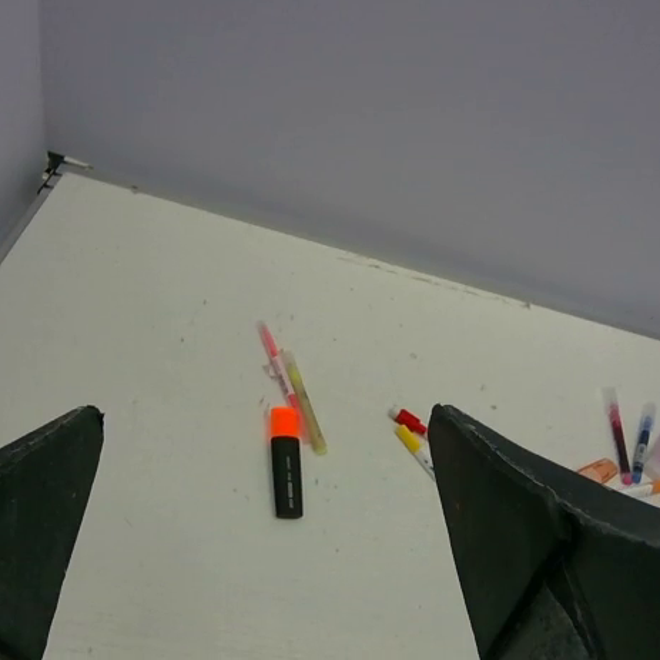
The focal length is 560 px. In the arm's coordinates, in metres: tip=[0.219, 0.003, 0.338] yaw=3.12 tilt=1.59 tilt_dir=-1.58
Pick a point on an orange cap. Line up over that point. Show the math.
Orange cap: at (285, 422)
Going straight down, the gripper lands: below the picture
Error right in the picture ≈ 0.081 m
Error up in the picture ≈ 0.206 m
Picture right, in the arm's axes = (cos(yaw), sin(yaw)) = (cos(3.12), sin(3.12)) = (-1.000, 0.022)
Picture up, in the arm's axes = (-sin(yaw), cos(yaw)) = (-0.022, -1.000)
Move = error right · picture right + error up · picture up = 0.081 · (-1.000, 0.022) + 0.206 · (-0.022, -1.000) = (-0.086, -0.204) m
Goal = tip + move = (0.219, 0.003) + (-0.086, -0.204) = (0.133, -0.201) m
Length of the move = √((-0.086)² + (-0.204)²) = 0.221 m
Lined up before the move (within 0.02 m)? 0.221 ≥ 0.02, so no
